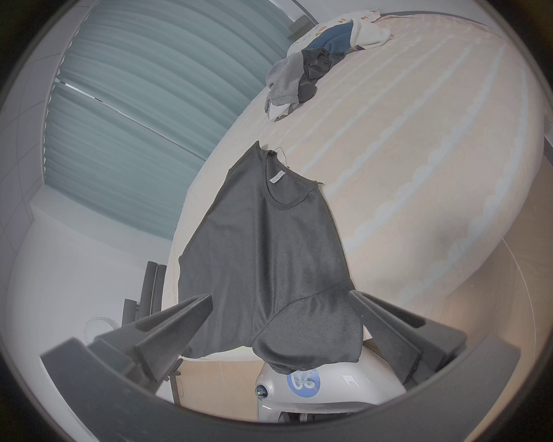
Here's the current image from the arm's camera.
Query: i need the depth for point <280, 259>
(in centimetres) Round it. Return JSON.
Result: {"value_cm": 21}
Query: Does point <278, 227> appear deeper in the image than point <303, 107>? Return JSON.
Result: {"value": false}
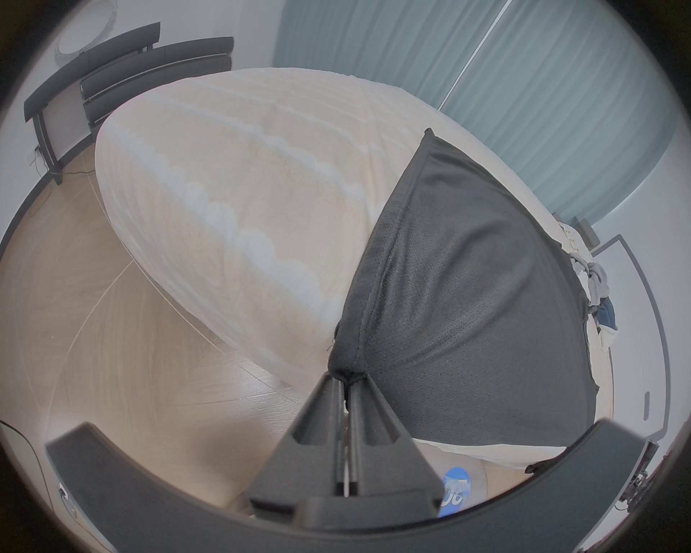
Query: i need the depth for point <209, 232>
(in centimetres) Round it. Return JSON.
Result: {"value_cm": 9}
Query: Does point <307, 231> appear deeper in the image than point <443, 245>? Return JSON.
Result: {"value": false}
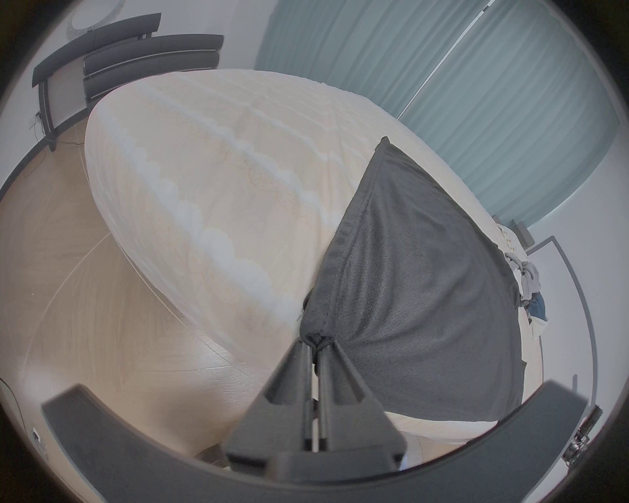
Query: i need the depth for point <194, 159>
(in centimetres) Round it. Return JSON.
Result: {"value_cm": 10}
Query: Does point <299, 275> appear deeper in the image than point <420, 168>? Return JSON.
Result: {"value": false}
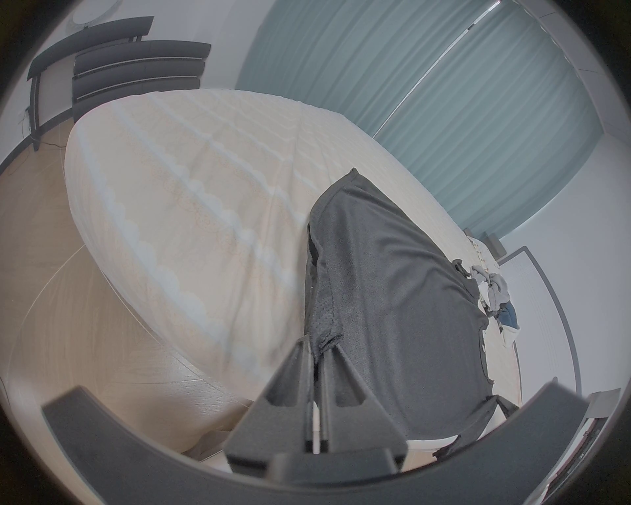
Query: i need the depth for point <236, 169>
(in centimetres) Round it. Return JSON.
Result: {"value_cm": 19}
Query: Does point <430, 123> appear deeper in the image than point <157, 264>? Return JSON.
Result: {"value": true}
